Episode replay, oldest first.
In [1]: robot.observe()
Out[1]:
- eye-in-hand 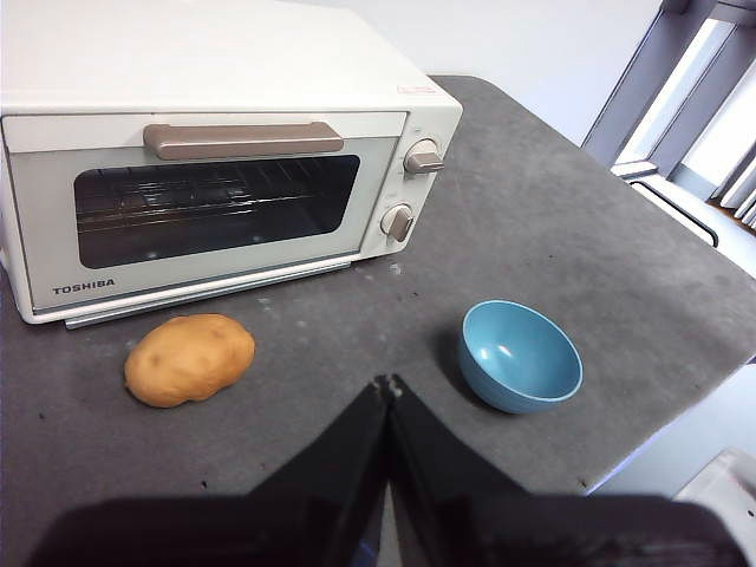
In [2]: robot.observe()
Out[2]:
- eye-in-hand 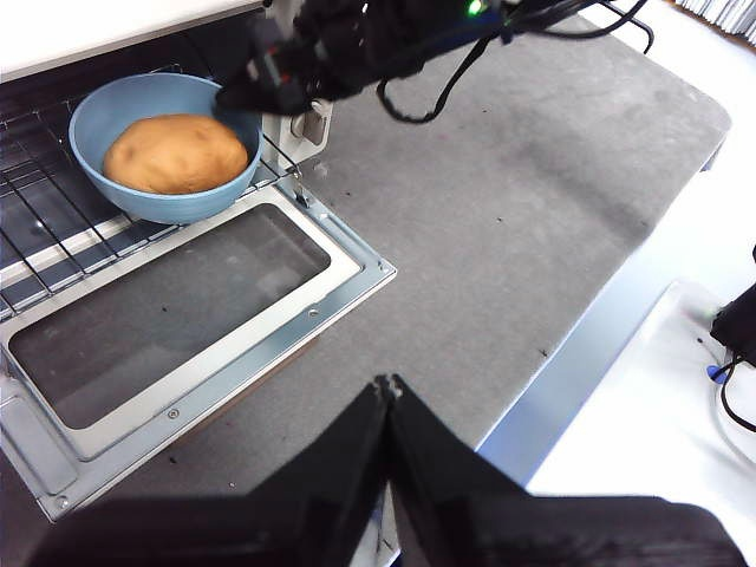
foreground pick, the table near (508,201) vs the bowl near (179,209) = the bowl
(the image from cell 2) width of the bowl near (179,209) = 123 millimetres
